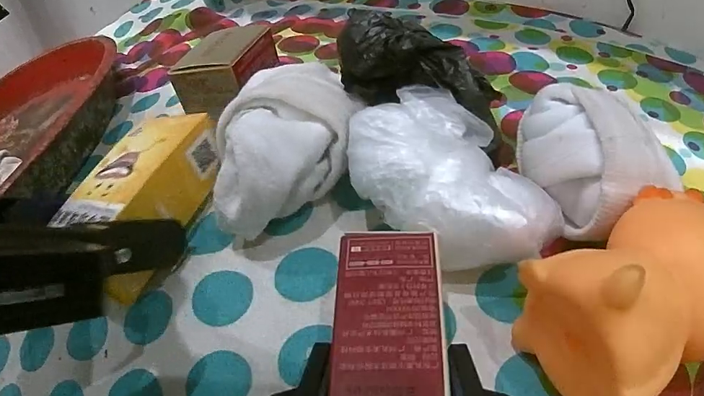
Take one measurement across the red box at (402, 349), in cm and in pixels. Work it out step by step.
Physical size ≈ 2.8 cm
Edge pixels: (331, 349), (446, 349)
Size in pixels = 446 − 331 = 115 px
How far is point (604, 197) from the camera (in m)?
0.128
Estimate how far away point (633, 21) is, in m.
0.257
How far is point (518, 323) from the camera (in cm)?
12.6
